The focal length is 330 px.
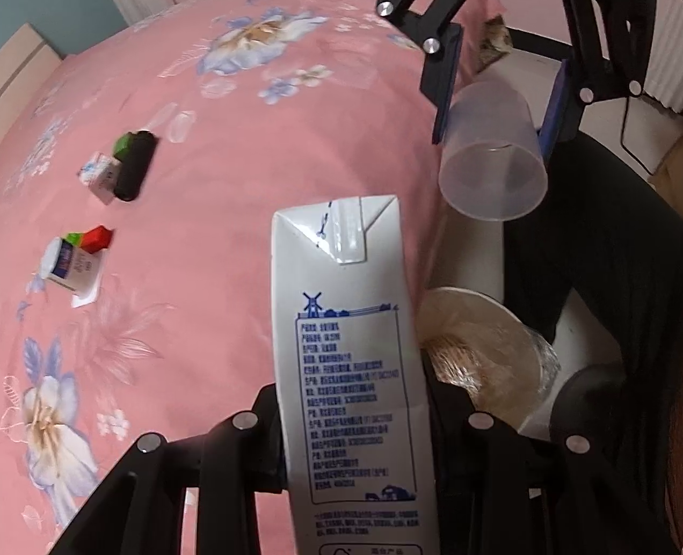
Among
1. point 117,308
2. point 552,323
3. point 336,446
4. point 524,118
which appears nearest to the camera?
point 336,446

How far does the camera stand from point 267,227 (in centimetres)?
24.2

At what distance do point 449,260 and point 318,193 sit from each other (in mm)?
588

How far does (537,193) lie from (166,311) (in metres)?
0.259

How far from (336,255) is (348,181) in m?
0.184

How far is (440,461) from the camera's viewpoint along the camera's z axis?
0.067 m

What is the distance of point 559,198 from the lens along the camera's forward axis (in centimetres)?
33.4

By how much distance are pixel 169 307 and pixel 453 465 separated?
237mm

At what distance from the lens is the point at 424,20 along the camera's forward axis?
0.348 feet

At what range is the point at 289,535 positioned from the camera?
0.604 feet

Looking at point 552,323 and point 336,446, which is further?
point 552,323

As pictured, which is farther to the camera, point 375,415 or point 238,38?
point 238,38

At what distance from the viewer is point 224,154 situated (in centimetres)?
28.7

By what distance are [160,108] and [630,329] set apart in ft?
2.209

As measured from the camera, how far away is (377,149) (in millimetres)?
270

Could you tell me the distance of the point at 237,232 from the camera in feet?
0.809

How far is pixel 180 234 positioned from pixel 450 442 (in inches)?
10.47

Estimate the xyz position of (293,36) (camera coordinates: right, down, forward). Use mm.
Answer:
(-73, -335, 366)

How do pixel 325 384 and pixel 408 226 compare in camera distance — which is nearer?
pixel 325 384

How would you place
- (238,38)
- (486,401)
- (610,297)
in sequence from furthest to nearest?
(486,401) → (238,38) → (610,297)

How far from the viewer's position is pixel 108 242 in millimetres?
295

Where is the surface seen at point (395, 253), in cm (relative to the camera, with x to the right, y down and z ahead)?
(1.4, -0.6, 8.4)

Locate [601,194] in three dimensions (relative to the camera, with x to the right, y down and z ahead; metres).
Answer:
(0.307, -0.101, 0.291)
